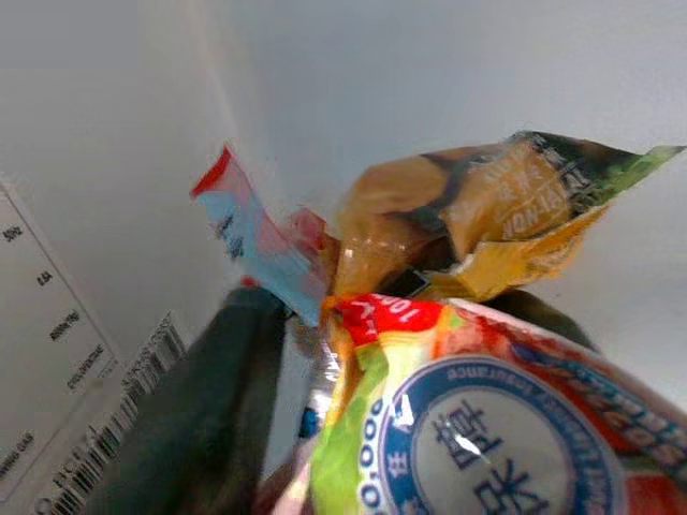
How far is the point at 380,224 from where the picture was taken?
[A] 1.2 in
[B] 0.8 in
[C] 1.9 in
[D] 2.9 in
D
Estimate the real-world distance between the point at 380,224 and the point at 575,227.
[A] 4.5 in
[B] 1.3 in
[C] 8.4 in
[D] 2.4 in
B
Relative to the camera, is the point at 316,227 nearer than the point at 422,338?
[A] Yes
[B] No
B
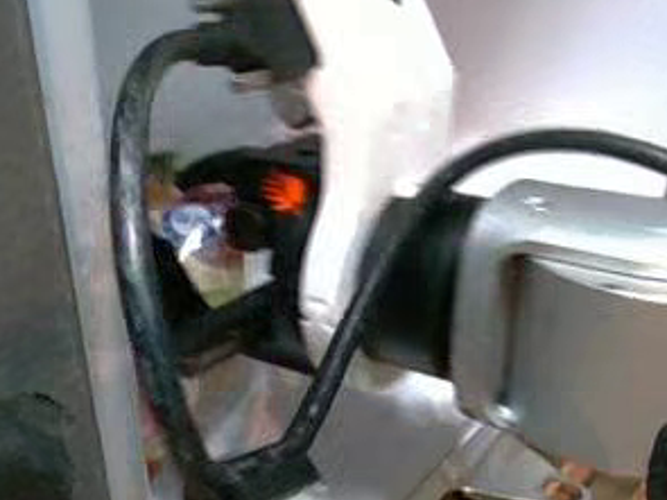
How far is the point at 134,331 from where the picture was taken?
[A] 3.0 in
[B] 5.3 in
B
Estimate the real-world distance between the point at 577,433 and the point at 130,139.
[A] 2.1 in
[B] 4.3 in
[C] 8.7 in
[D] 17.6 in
B
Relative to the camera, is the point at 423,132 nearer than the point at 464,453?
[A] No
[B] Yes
B
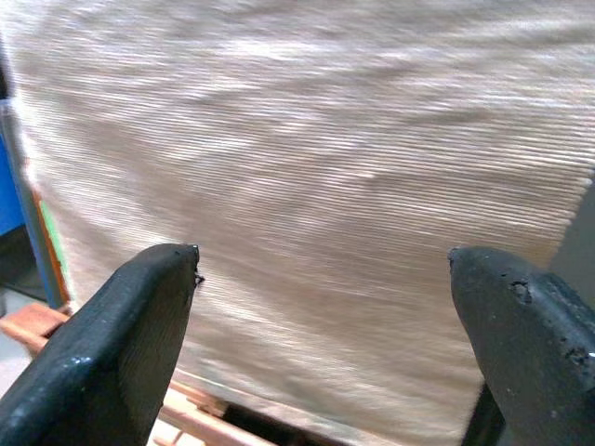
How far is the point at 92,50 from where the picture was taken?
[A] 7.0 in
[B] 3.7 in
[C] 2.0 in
A
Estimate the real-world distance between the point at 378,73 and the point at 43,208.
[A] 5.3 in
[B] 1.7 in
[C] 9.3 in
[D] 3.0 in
C
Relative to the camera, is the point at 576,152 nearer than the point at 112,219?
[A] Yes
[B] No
A
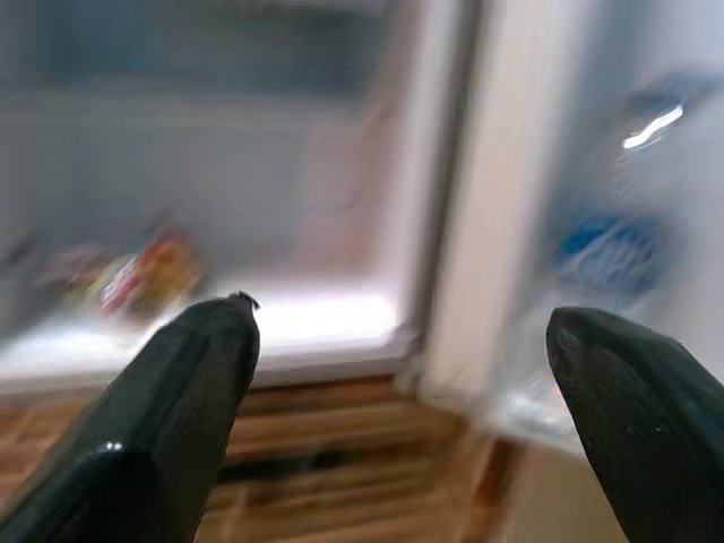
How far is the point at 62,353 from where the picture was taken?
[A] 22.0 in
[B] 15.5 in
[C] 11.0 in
B
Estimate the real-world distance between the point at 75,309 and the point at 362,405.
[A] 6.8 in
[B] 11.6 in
B
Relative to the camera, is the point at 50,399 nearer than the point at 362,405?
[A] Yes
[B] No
A
